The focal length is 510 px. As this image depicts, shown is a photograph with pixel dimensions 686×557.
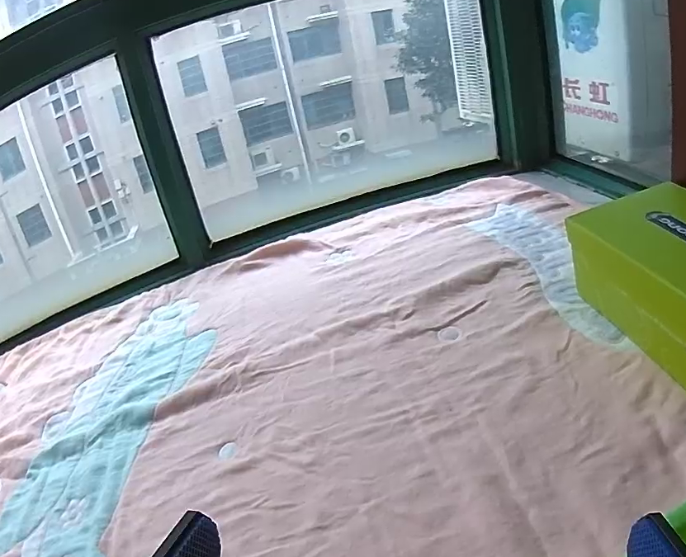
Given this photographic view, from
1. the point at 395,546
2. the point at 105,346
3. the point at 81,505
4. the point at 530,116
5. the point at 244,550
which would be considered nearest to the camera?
the point at 395,546

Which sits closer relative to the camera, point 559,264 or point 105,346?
point 559,264

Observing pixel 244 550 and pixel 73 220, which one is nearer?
pixel 244 550

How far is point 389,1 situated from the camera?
783mm

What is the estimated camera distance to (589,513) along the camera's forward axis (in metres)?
0.261

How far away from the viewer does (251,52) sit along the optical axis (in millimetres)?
766

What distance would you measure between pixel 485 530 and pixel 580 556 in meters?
0.063

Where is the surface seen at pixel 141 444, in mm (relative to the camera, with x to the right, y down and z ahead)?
(-202, 152, 453)

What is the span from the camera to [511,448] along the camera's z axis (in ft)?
1.086

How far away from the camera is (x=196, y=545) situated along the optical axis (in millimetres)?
95

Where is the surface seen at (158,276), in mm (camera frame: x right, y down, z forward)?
(-318, -13, 839)

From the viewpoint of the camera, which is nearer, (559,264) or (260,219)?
(559,264)

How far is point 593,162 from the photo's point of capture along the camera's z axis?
81.0cm

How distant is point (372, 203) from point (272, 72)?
290mm

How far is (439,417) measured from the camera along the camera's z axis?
0.382 m

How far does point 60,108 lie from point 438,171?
0.683 metres

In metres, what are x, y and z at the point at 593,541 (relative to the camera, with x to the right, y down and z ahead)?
(0.145, 0.152, 0.243)

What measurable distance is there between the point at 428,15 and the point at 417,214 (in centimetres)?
37.2

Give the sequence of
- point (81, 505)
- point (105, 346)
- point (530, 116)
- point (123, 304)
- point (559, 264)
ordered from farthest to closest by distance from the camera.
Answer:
point (530, 116), point (123, 304), point (105, 346), point (559, 264), point (81, 505)

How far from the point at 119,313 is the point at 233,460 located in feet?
1.515

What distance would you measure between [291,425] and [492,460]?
0.578ft

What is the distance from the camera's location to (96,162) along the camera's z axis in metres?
0.768

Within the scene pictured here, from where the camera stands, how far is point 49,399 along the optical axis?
1.939ft
